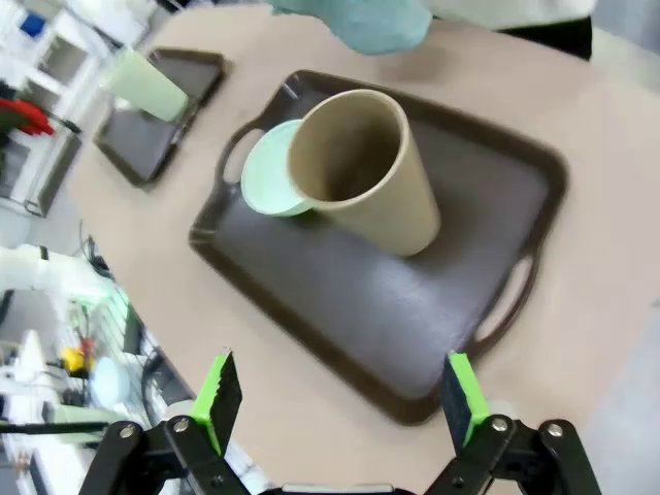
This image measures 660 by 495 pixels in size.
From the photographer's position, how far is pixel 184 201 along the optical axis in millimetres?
549

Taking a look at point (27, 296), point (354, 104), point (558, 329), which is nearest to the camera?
point (354, 104)

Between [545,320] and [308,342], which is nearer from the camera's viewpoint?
[545,320]

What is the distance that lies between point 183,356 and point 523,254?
435 mm

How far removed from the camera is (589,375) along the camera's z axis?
0.865ft

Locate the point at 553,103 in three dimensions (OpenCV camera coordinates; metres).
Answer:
(0.233, -0.163, 0.329)

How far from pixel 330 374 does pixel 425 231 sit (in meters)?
0.174

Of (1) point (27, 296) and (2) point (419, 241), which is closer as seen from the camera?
(2) point (419, 241)

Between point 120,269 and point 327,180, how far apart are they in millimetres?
488

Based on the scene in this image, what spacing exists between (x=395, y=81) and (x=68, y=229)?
3.178 meters

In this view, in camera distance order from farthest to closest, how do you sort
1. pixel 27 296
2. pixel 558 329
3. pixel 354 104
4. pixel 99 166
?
pixel 27 296 > pixel 99 166 > pixel 558 329 > pixel 354 104

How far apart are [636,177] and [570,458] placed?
0.335 m

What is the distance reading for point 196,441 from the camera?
0.085 metres

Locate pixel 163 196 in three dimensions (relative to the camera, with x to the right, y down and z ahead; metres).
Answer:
(-0.288, -0.101, 0.580)

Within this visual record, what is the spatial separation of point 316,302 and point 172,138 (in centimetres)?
40.6

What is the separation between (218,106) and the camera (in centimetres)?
57.5

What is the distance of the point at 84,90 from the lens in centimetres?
304.1

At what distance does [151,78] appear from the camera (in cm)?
53.3

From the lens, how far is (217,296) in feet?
1.536

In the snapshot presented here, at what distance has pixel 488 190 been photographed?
0.342 metres

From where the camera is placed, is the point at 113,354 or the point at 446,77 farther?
the point at 113,354

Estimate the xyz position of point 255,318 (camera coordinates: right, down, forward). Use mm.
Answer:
(-94, 73, 434)

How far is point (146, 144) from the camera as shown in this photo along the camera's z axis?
65.1 cm
